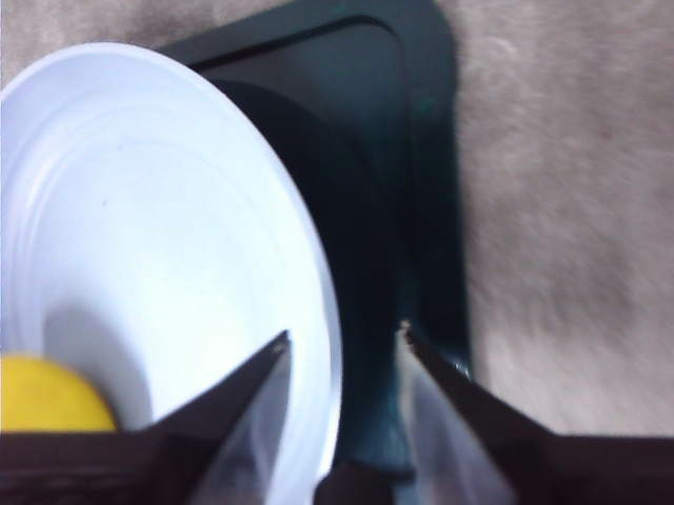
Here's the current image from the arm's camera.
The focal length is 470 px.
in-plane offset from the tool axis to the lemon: left by 0.112 m and down by 0.042 m
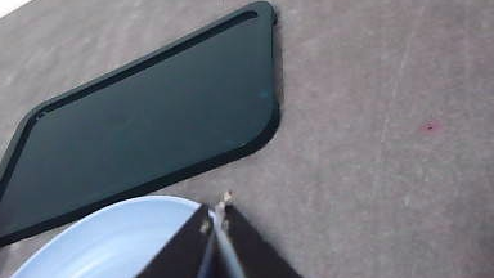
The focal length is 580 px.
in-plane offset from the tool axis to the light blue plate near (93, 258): left by 0.075 m and down by 0.140 m
